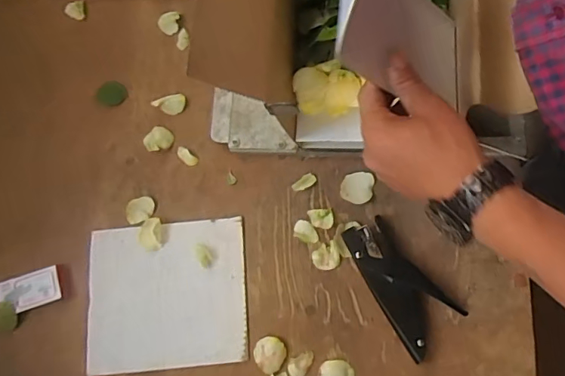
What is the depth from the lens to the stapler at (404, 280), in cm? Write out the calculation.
Edge pixels: (341, 233), (427, 330)
Real size parallel to the image plane ≈ 14.2 cm
Size in the image = √((427 − 341)² + (330 − 233)²) = 130 px
Focal length ≈ 470 px
Distance = focal length × real size ÷ size in the image = 470 × 14.2 ÷ 130 = 51.3 cm
